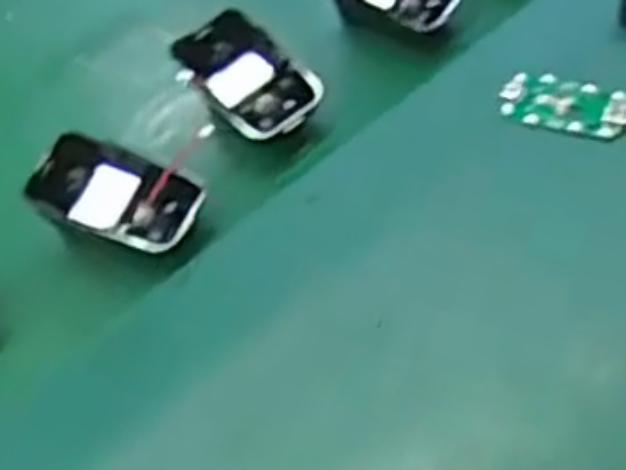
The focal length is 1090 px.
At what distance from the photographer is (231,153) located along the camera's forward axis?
0.543 metres

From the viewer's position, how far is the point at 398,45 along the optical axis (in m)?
0.599

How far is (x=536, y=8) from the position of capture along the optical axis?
22.57 inches

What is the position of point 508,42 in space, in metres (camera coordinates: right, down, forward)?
(0.100, -0.099, 0.553)

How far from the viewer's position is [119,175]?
0.546m

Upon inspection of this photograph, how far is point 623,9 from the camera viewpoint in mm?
547

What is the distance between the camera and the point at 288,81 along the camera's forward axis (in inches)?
21.98

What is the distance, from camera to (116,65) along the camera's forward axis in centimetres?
62.9

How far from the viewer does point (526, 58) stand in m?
0.547

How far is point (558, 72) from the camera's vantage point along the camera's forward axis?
1.765 ft
